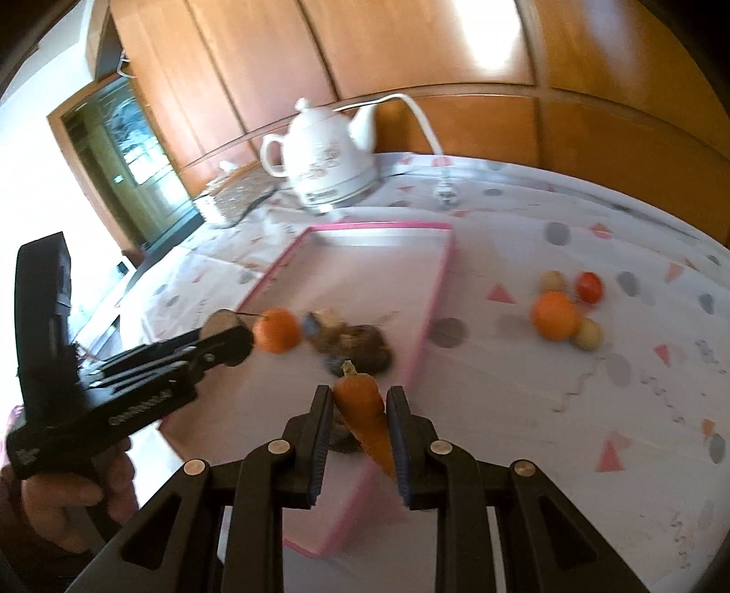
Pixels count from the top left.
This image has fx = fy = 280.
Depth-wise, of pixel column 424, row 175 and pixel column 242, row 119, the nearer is pixel column 424, row 175.
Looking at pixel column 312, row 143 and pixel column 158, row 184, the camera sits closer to pixel column 312, row 143.
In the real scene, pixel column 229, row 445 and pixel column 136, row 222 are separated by 165in, point to point.
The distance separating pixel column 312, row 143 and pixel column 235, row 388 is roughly 14in.
